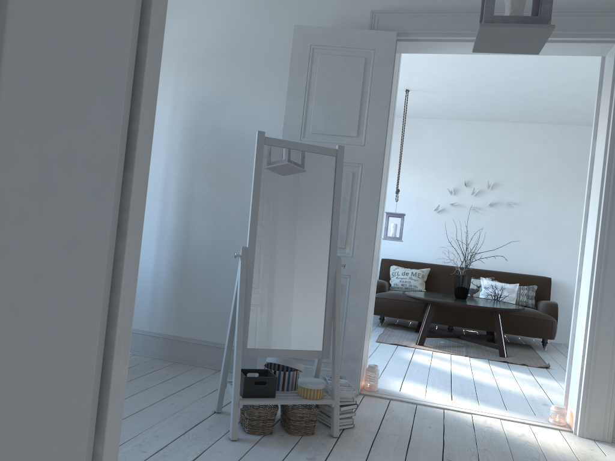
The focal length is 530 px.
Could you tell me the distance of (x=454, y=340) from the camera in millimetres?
6102

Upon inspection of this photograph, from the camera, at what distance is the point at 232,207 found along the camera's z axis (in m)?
3.74

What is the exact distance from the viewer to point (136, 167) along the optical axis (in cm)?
81

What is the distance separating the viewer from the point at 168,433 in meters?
2.48

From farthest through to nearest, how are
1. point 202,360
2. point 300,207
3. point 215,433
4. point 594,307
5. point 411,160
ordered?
point 411,160
point 202,360
point 594,307
point 300,207
point 215,433

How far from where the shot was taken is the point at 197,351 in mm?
3762

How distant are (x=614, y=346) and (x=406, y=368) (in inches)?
66.6

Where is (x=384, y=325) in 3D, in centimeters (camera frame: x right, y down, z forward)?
(98, 108, 677)

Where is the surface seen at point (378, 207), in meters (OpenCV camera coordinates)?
(0.46, -0.21, 3.47)

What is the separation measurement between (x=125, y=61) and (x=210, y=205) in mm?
3065

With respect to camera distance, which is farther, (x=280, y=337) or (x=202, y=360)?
(x=202, y=360)

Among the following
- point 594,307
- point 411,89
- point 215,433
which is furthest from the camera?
point 411,89

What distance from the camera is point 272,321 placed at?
2693 mm

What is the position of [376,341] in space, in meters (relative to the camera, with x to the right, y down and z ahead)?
(0.71, 1.04, 5.48)

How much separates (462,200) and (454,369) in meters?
3.20

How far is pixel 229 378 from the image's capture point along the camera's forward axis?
3.52 metres

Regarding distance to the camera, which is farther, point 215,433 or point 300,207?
point 300,207

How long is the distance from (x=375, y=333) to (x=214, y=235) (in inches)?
113

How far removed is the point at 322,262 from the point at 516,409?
5.91ft

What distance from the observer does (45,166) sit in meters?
0.62

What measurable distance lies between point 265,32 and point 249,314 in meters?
2.12

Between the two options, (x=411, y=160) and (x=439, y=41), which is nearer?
(x=439, y=41)

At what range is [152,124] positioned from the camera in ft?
2.72
